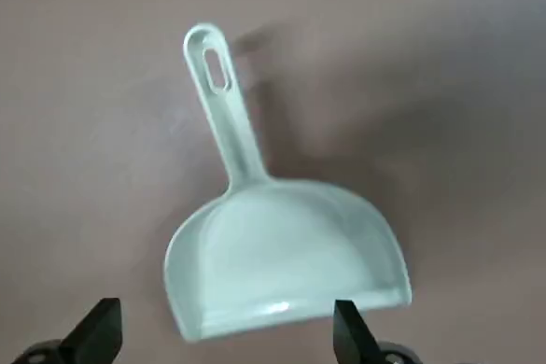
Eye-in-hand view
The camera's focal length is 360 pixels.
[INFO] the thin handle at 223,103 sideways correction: left by 1.7cm
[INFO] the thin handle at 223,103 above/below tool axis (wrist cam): up by 10.3cm
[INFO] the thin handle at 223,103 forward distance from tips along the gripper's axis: 17.5cm
